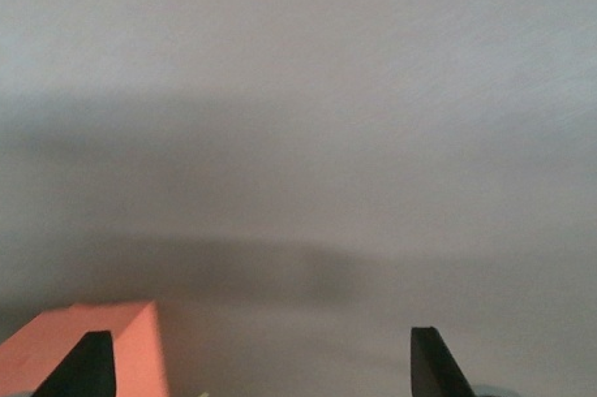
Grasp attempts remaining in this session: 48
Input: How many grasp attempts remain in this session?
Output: There are 48 grasp attempts remaining in this session.
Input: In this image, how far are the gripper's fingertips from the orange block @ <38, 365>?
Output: 0.12 m
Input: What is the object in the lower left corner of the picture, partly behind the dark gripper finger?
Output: A reddish-orange block
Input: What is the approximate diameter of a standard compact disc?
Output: About 12 centimetres
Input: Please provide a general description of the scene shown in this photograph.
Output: The photograph shows a mostly bare, greyish surface with soft, blurred shadows across it. A reddish-orange block is partly visible in the lower left corner, and two dark gripper fingers extend into view from the bottom edge.
